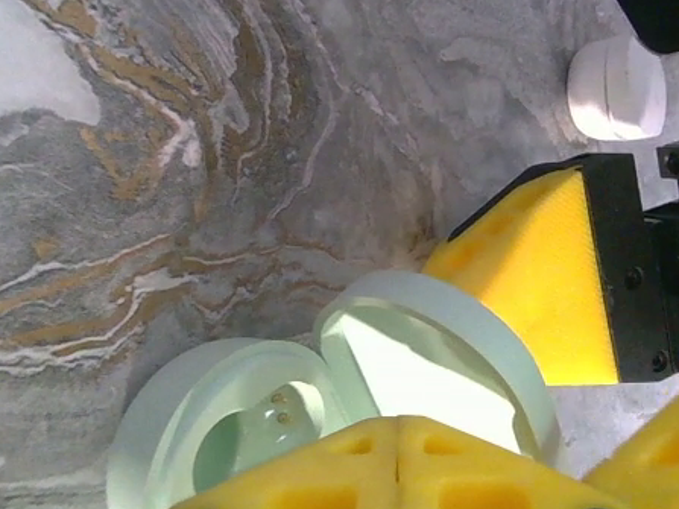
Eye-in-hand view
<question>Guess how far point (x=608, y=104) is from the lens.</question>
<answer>22 cm</answer>
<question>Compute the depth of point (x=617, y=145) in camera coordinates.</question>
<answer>28 cm</answer>
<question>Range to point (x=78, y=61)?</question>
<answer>9 cm</answer>
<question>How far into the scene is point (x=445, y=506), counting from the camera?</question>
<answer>7 cm</answer>
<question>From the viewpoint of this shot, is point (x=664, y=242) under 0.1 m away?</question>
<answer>no</answer>
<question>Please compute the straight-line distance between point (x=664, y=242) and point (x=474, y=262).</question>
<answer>5 cm</answer>
